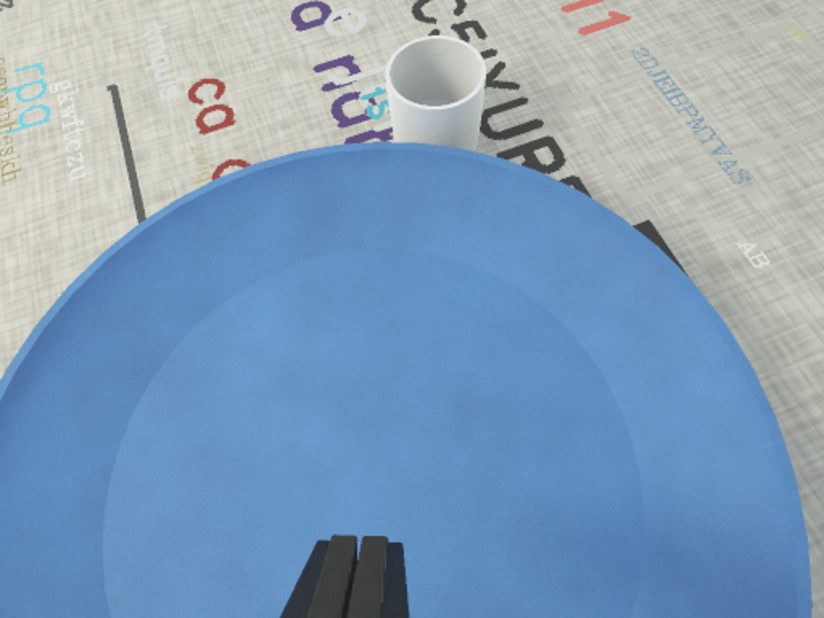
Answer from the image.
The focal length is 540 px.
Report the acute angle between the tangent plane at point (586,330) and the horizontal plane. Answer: 22 degrees
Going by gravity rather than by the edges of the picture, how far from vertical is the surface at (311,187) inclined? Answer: 58 degrees
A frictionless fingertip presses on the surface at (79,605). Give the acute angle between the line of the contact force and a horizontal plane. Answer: 67 degrees
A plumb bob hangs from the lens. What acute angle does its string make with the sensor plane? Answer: 66 degrees
